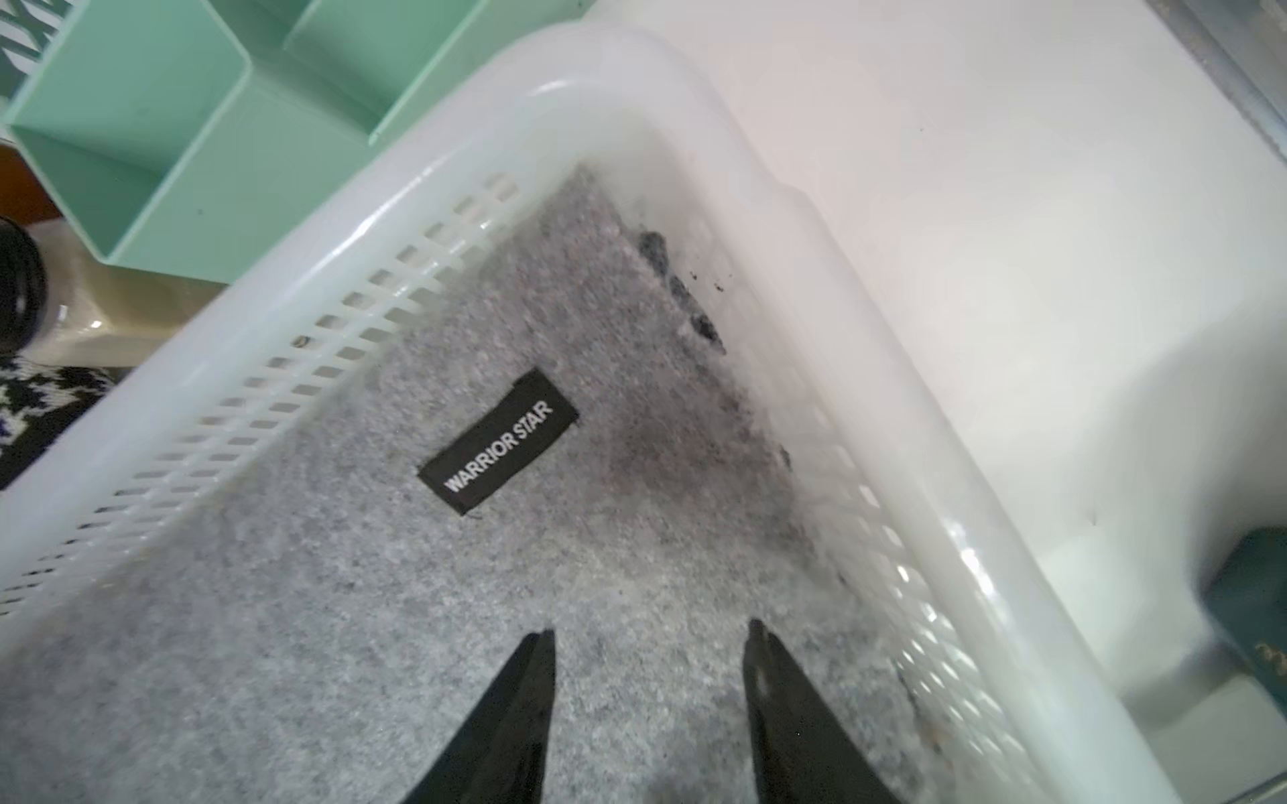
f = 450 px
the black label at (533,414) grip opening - 2 centimeters.
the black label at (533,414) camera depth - 13 centimeters.
